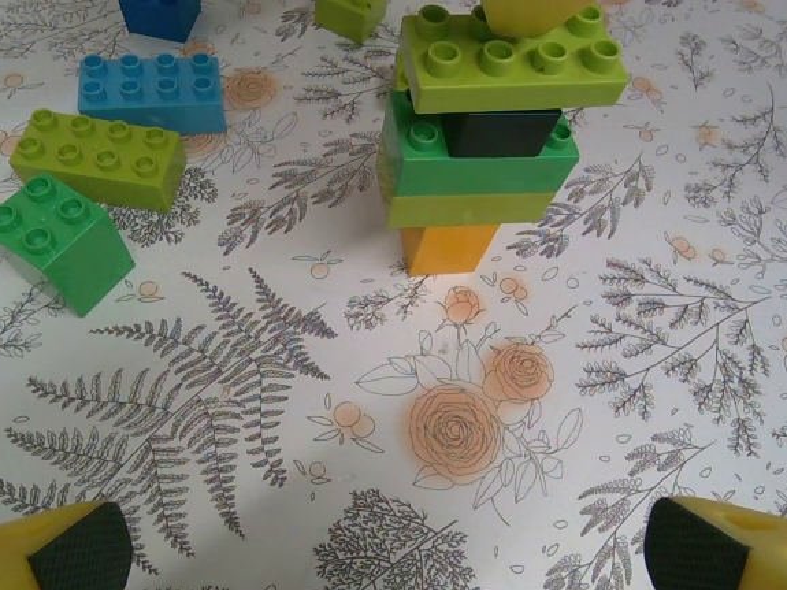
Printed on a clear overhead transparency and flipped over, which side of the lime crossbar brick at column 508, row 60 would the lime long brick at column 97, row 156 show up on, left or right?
Right
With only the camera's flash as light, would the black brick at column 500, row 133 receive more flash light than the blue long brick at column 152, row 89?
Yes
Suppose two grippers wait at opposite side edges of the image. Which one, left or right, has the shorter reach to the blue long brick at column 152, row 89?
Left
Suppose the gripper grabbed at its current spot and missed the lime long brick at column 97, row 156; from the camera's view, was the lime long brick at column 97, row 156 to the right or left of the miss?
Left
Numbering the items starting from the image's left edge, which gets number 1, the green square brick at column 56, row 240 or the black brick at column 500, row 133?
The green square brick
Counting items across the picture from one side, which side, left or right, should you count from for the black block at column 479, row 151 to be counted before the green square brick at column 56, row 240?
Right
